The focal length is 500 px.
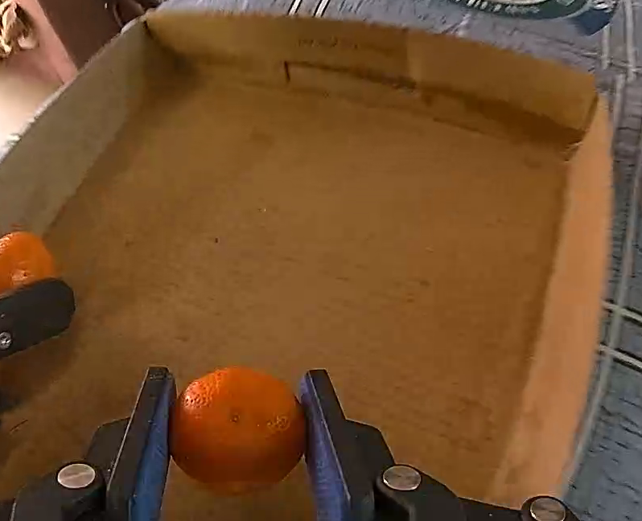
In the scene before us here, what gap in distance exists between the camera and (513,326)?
143 millimetres

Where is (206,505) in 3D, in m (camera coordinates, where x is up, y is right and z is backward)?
(-0.069, -0.030, -0.124)

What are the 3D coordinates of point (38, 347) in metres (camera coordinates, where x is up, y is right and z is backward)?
(-0.032, -0.101, -0.155)

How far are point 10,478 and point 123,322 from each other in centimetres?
6.9

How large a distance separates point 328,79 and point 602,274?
0.133 metres

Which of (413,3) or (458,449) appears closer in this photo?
(458,449)

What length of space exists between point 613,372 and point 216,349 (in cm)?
12.6

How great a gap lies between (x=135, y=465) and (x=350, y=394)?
73 millimetres

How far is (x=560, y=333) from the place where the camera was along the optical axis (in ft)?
0.404

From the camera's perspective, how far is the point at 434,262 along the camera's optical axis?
0.157 meters

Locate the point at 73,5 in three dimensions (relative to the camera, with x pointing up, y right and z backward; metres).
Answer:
(0.735, -0.672, -1.138)

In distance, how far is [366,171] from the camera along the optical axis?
0.178 meters

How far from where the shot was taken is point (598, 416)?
5.00 inches

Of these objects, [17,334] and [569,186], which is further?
[569,186]

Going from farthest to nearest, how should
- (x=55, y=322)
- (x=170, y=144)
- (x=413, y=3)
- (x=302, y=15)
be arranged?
(x=413, y=3) > (x=170, y=144) > (x=302, y=15) > (x=55, y=322)

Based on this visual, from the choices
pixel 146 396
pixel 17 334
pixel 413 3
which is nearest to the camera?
pixel 146 396

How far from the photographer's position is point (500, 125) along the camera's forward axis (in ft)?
0.575

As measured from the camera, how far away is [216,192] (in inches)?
7.19

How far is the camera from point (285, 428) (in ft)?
0.346

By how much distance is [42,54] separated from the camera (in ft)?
4.371

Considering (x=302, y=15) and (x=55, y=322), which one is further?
(x=302, y=15)

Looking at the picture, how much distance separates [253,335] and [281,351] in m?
0.011

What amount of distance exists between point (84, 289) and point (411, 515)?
0.143 meters
